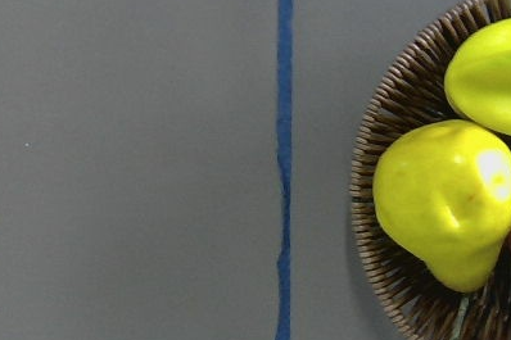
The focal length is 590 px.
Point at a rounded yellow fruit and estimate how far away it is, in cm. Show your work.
Location: (447, 180)
Edge pixels: (394, 142), (503, 239)
Size in pixels = √((503 − 394)² + (239 − 142)²) = 146 px
True size ≈ 7.0 cm
Depth = focal length × true size ÷ size in pixels = 590 × 7.0 ÷ 146 = 28.3 cm
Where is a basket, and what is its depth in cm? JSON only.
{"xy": [470, 336], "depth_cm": 32.4}
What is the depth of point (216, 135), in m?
0.389
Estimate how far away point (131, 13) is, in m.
0.405
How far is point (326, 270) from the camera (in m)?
0.369
